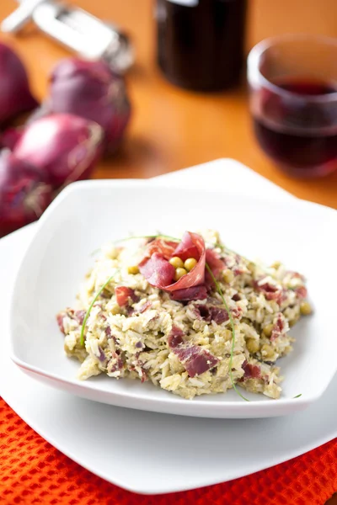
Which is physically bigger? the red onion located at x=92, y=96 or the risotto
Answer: the risotto
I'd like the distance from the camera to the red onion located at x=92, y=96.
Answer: 818 mm
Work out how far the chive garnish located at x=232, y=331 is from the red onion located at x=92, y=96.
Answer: 315 mm
